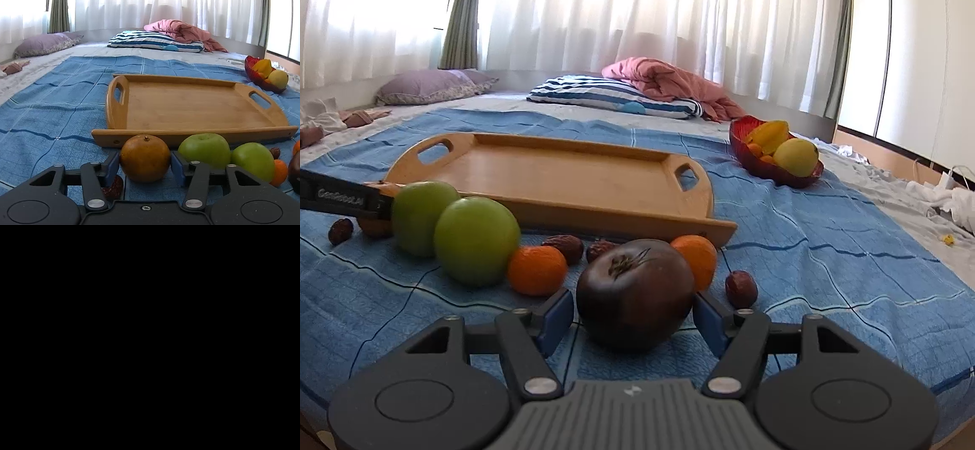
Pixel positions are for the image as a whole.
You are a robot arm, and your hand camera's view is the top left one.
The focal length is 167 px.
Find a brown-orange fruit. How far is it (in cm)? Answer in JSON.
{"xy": [145, 158], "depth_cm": 13.6}
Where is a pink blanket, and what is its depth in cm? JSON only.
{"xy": [182, 30], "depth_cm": 107.5}
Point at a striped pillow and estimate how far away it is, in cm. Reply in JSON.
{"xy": [155, 41], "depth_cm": 108.5}
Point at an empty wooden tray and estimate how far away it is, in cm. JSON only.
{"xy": [191, 106], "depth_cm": 32.0}
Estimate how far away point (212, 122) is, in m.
0.27
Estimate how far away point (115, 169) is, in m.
0.12
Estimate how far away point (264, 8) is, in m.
1.27
